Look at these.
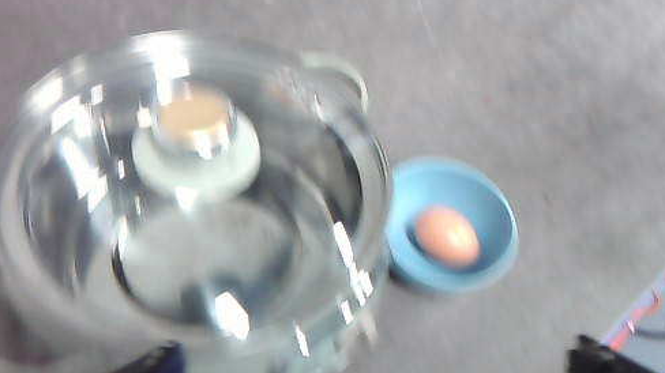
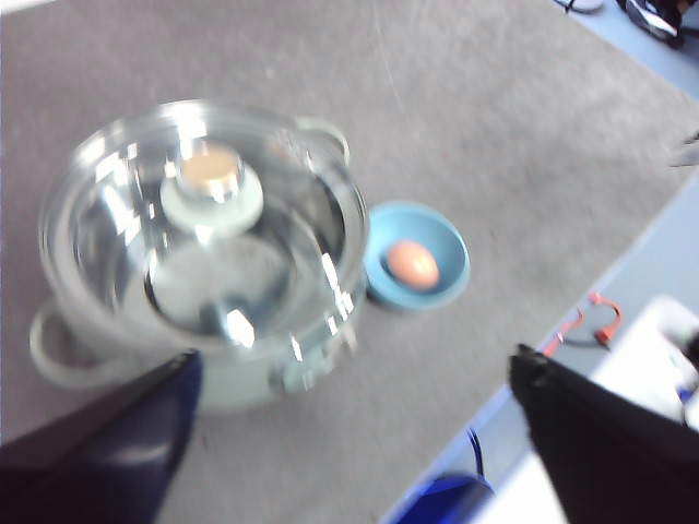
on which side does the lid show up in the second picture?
left
